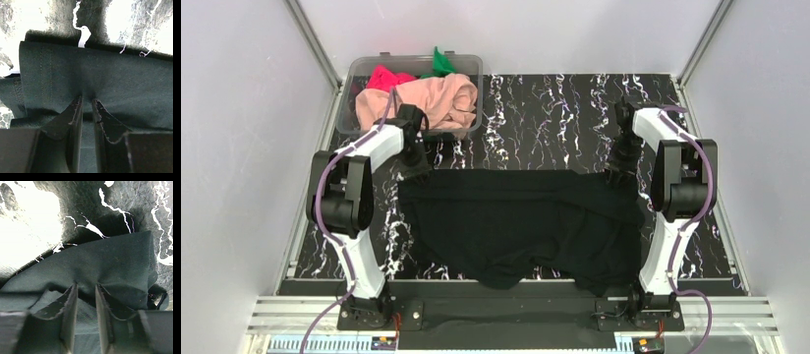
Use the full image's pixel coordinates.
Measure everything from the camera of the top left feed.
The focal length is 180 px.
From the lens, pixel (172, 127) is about 17.5 cm away.
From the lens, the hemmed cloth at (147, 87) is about 14.3 cm away.
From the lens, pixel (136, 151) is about 3.8 cm away.
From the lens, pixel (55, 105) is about 14.7 cm away.
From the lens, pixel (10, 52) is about 13.2 cm away.
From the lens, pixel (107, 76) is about 13.4 cm away.
